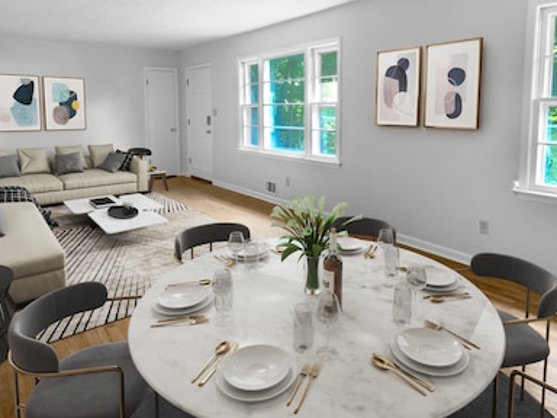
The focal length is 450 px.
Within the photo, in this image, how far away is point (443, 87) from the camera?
399 centimetres

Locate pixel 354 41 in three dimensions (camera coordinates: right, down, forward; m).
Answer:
(0.86, -1.88, 4.92)

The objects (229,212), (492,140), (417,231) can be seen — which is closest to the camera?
(492,140)

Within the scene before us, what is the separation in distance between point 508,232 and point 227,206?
392 cm

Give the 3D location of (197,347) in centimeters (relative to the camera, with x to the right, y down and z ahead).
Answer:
(-24, 42, 144)

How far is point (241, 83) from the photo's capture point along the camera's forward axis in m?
7.11

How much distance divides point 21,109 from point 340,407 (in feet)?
25.6

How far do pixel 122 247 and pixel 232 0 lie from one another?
288 cm

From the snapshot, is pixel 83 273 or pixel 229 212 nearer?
pixel 83 273

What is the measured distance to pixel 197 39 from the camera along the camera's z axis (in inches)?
296

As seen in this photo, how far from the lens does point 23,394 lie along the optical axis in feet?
7.93

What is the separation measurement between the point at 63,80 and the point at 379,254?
7158 millimetres

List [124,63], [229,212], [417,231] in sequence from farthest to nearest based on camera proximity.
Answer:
[124,63] → [229,212] → [417,231]

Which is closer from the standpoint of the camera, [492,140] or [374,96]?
[492,140]

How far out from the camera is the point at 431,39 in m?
4.06

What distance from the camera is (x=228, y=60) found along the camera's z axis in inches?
290

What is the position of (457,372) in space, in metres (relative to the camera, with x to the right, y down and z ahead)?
(0.50, 0.45, 1.26)

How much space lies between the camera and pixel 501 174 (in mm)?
3683

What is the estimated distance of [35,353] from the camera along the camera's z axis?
151 cm

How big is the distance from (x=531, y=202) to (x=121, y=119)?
702 centimetres

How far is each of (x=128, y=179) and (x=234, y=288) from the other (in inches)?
224

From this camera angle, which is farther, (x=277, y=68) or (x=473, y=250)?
(x=277, y=68)

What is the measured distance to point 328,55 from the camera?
217 inches
